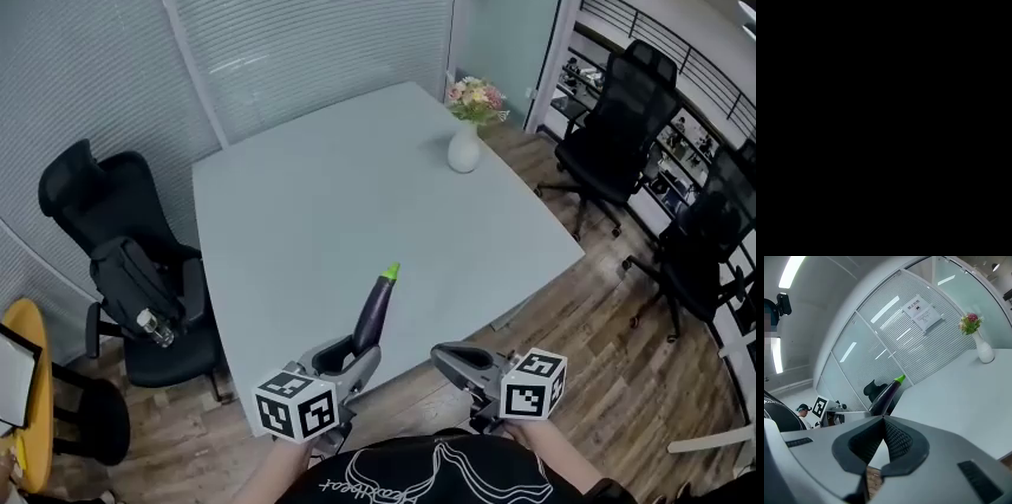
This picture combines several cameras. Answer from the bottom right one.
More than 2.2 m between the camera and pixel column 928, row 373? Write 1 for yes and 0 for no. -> 0
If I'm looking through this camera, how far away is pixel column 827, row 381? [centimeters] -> I'd say 210 cm.
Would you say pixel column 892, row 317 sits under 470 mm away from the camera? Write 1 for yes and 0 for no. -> 0
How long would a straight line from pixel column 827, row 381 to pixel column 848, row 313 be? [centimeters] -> About 196 cm apart.
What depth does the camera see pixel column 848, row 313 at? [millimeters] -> Estimated at 1260 mm.
